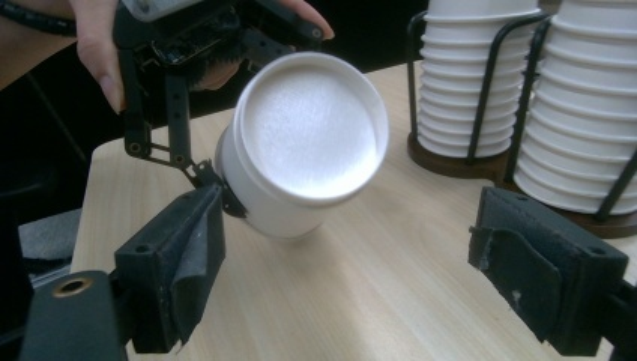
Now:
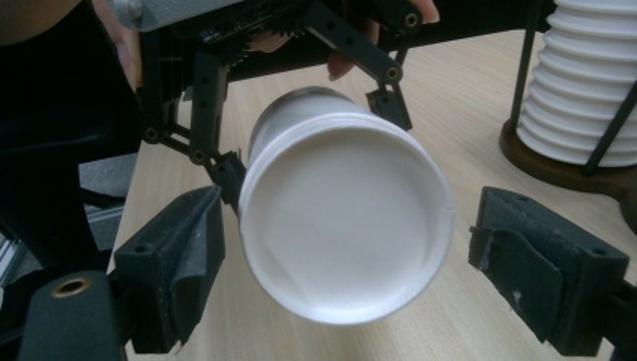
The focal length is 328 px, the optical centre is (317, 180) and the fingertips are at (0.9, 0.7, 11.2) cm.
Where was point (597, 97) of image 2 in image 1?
[462, 104]
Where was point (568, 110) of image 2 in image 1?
[447, 117]
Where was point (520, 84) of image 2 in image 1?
[412, 105]
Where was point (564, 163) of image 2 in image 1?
[452, 158]
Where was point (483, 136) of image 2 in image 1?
[394, 146]
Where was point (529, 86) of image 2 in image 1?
[419, 103]
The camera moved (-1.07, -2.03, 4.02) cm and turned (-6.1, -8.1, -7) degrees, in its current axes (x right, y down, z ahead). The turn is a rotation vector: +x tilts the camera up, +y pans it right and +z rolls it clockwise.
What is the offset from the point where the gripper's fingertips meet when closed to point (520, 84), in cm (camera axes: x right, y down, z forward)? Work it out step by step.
Same point in image 1: (412, 105)
Lens distortion: small
With the camera's turn undone = (412, 105) rotated by (6.1, 8.1, 7) degrees = (480, 78)
Disparity in x = 480 − 520 = -40 px
Pixels from centre = 480 − 317 = 163 px
Depth = (focal length × move right − pixels from centre × move ahead) ÷ disparity = (328 × (-1.07) − 163 × 4.02) ÷ (-40) = (-350.96 − 655.26) ÷ (-40) = -1006.22 ÷ (-40) = 25.2 cm
Right of the camera = (x − centre x) × depth ÷ focal length = (520 − 317) × 25.2 ÷ 328 = 15.6 cm
Down from the camera = (y − centre y) × depth ÷ focal length = (84 − 180) × 25.2 ÷ 328 = -7.4 cm
From the fingertips = (right, down, depth) − fingertips = (15.6, -7.4, 25.2) − (0.9, 0.7, 11.2) = (14.7, -8.1, 14.0) cm
Between the fingers? no
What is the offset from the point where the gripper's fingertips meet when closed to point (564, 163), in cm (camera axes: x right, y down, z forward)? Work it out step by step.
Same point in image 1: (452, 158)
Lens distortion: small
With the camera's turn undone = (452, 158) rotated by (6.1, 8.1, 7) degrees = (516, 141)
Disparity in x = 516 − 564 = -48 px
Pixels from centre = 516 − 317 = 199 px
Depth = (focal length × move right − pixels from centre × move ahead) ÷ disparity = (328 × (-1.07) − 199 × 4.02) ÷ (-48) = (-350.96 − 799.98) ÷ (-48) = -1150.94 ÷ (-48) = 24.0 cm
Right of the camera = (x − centre x) × depth ÷ focal length = (564 − 317) × 24.0 ÷ 328 = 18.1 cm
Down from the camera = (y − centre y) × depth ÷ focal length = (163 − 180) × 24.0 ÷ 328 = -1.2 cm
From the fingertips = (right, down, depth) − fingertips = (18.1, -1.2, 24.0) − (0.9, 0.7, 11.2) = (17.2, -1.9, 12.8) cm
Between the fingers? no
